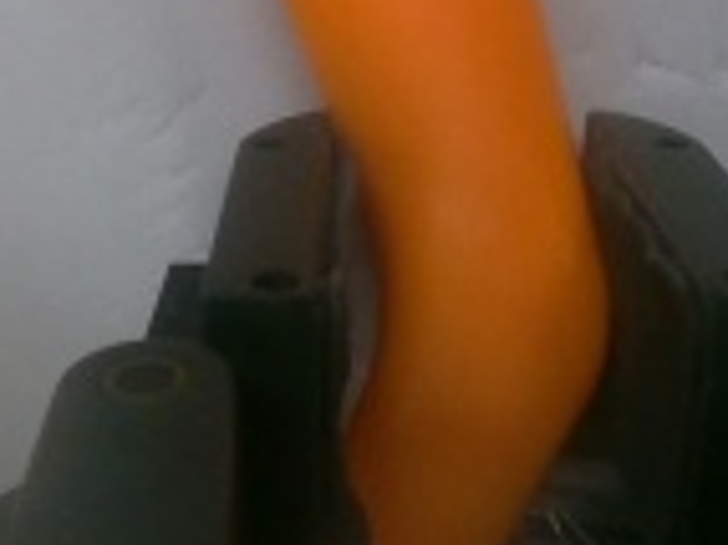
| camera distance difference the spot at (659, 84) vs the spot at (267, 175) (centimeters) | 2.8 |
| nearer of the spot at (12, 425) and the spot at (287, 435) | spot at (287, 435) |
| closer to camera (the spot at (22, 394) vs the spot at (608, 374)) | spot at (608, 374) |
